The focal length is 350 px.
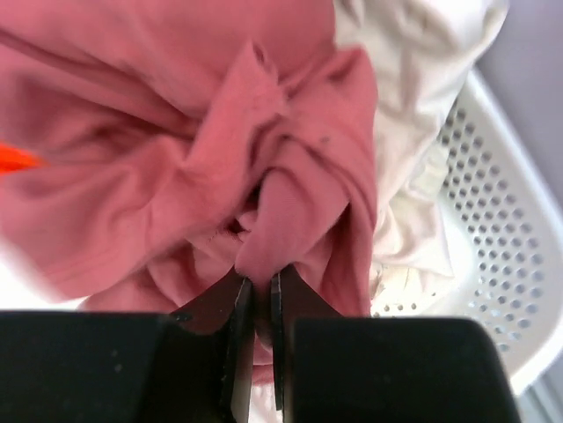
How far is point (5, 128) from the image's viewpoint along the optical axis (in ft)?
0.543

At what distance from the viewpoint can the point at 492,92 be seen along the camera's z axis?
0.236 meters

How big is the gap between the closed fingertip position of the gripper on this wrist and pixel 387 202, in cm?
12.7

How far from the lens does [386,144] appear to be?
240 mm

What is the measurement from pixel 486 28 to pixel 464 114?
5.6 cm

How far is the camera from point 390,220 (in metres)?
0.249

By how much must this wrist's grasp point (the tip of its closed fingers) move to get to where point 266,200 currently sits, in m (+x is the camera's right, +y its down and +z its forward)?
(0.001, -0.023, -0.022)

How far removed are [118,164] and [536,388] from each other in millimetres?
187

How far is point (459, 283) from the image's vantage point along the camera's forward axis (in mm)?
298

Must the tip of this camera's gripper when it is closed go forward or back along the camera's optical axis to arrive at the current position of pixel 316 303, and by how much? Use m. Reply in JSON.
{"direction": "back", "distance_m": 0.065}

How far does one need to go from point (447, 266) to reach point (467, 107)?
0.113m

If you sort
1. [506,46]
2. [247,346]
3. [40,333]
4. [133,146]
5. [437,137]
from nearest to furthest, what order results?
[40,333], [247,346], [133,146], [506,46], [437,137]

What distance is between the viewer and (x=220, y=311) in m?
0.080

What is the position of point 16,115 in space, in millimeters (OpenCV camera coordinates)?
(-128, -49, 164)

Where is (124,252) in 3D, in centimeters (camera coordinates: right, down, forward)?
(-7.8, 1.8, 16.9)

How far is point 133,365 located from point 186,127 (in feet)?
0.541

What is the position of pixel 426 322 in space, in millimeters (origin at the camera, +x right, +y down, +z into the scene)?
(14, 10, 33)

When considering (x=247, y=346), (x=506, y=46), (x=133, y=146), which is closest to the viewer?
(x=247, y=346)

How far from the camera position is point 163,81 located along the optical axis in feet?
0.538

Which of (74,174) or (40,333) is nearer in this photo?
(40,333)

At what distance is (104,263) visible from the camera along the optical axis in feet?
0.566

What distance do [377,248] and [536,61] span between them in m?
0.148

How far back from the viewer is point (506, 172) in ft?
0.780

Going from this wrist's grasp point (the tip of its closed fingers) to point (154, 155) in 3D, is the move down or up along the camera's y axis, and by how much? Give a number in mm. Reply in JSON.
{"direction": "up", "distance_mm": 48}
